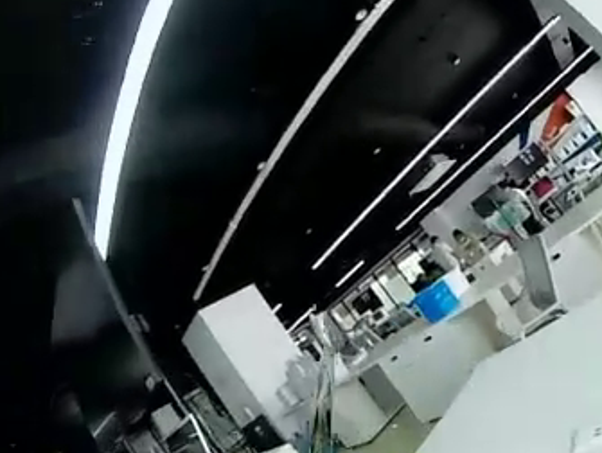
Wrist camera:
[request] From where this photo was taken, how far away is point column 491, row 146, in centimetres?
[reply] 522.5 centimetres
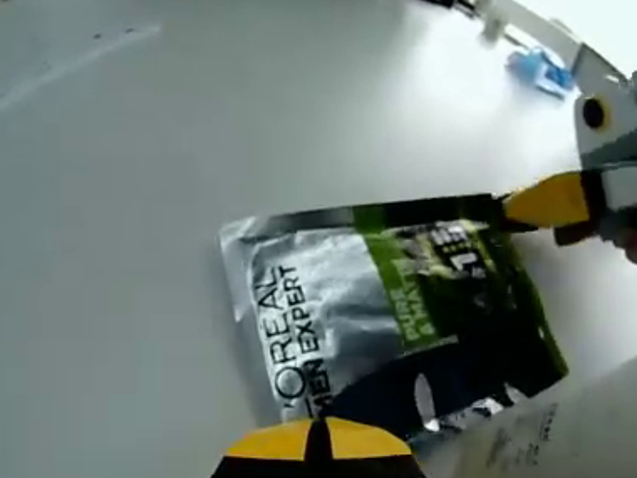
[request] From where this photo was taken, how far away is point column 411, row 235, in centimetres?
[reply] 18.2 centimetres
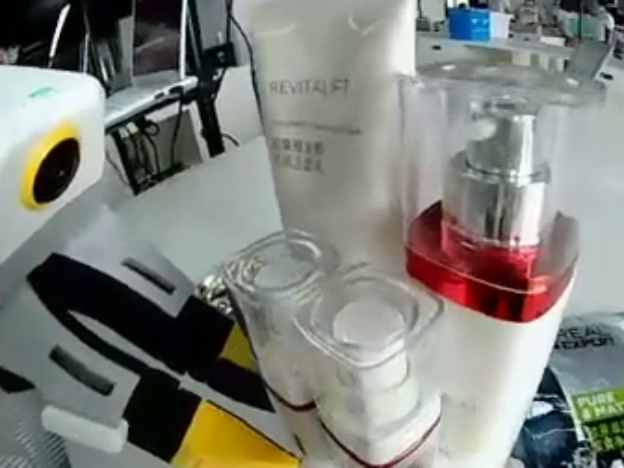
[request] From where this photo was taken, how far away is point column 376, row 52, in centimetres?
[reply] 8.1 centimetres
